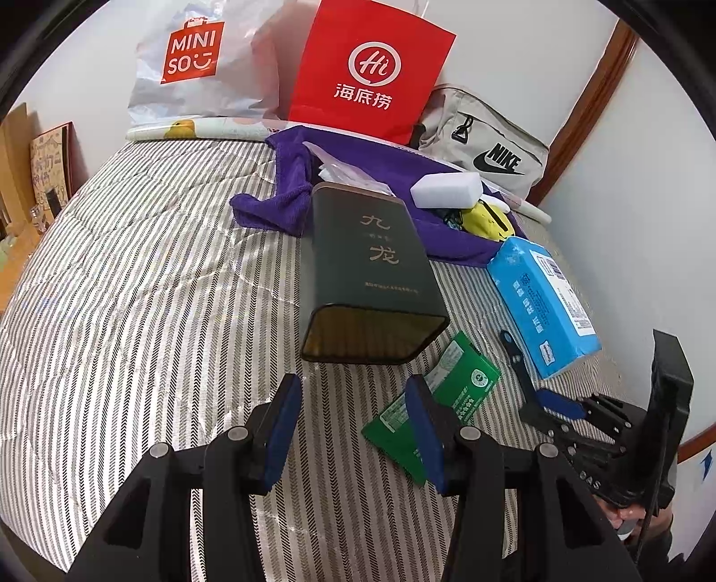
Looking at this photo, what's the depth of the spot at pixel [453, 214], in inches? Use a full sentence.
The spot at pixel [453, 214] is at a depth of 12.3 in.

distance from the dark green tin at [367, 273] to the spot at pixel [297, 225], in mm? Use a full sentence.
A straight line from the dark green tin at [367, 273] to the spot at pixel [297, 225] would be 109 mm long.

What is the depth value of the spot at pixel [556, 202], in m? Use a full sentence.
The range from the camera to the spot at pixel [556, 202] is 0.611 m.

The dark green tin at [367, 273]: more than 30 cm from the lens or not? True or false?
False.

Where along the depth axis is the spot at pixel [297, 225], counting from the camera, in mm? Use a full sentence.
The estimated depth of the spot at pixel [297, 225] from the camera is 224 mm.

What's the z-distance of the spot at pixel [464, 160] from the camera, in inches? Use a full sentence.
The camera sees the spot at pixel [464, 160] at a depth of 17.4 in.

